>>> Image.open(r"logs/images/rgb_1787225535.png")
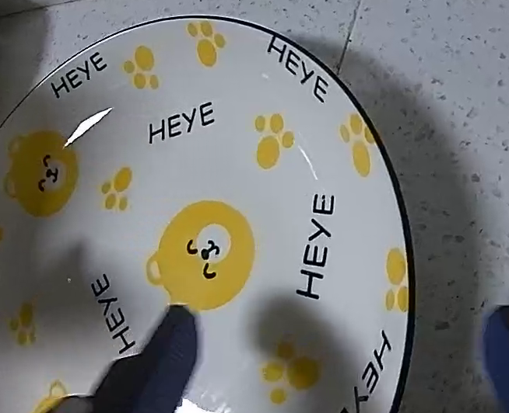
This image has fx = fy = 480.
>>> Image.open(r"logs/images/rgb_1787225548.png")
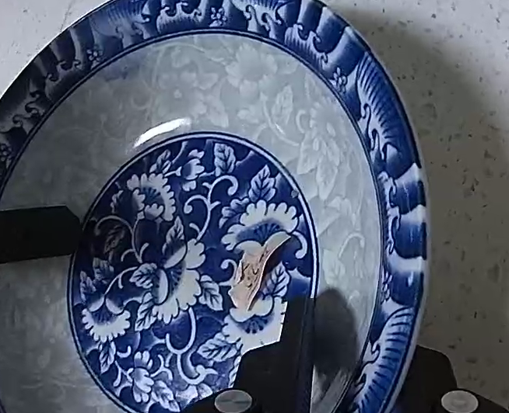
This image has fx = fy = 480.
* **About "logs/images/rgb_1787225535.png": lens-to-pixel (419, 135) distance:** 159 millimeters
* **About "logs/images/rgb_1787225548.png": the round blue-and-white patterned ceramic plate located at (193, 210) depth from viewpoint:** 149 millimeters
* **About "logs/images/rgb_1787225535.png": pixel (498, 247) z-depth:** 137 millimeters
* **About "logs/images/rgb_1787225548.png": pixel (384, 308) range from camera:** 89 millimeters
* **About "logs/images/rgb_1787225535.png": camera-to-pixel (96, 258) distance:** 196 millimeters
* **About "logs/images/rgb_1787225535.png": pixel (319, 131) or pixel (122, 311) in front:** pixel (319, 131)
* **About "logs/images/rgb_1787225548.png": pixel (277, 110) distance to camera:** 135 millimeters
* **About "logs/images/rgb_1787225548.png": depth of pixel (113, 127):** 163 millimeters
